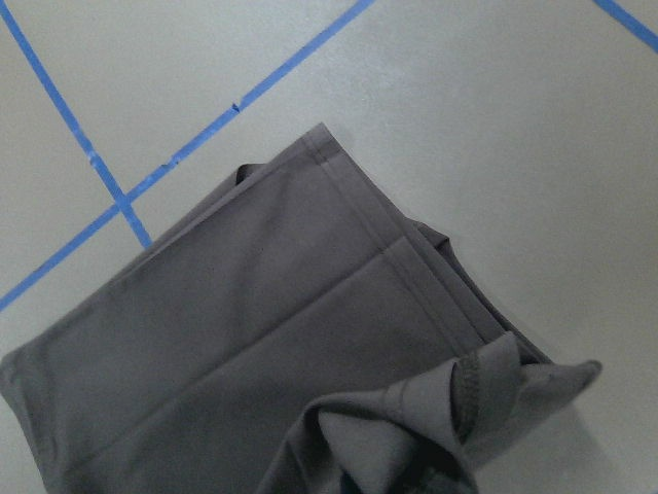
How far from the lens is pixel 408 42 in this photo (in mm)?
382

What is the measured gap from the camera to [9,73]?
478mm

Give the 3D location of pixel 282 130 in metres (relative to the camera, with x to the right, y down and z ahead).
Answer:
(-0.040, -0.095, 0.391)

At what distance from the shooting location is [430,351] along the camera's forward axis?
0.32 metres

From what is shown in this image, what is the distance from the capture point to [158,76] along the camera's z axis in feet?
1.42

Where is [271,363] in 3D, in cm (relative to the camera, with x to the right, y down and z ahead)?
(-4.2, 8.5, 34.3)

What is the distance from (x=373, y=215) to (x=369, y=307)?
6.8 centimetres

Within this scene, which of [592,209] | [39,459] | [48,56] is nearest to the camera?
[592,209]

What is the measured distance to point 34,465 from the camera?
1.230 ft

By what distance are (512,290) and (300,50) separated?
0.851 feet

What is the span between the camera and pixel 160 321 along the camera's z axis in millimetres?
376

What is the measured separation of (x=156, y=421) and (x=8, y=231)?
0.23 m

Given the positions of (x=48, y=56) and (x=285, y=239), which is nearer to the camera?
(x=285, y=239)

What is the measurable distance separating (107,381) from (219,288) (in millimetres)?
116

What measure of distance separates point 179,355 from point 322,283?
0.12 meters

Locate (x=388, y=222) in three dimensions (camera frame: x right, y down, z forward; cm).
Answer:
(4.2, -1.7, 34.9)

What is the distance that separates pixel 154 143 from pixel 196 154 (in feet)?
0.14

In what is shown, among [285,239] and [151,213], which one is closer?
[285,239]

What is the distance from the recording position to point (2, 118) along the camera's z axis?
466 millimetres

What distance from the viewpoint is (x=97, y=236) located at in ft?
1.34

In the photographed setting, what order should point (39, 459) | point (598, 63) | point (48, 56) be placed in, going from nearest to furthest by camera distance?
point (598, 63), point (39, 459), point (48, 56)

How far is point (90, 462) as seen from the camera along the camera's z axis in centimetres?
36.3

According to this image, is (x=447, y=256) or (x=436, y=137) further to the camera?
(x=436, y=137)
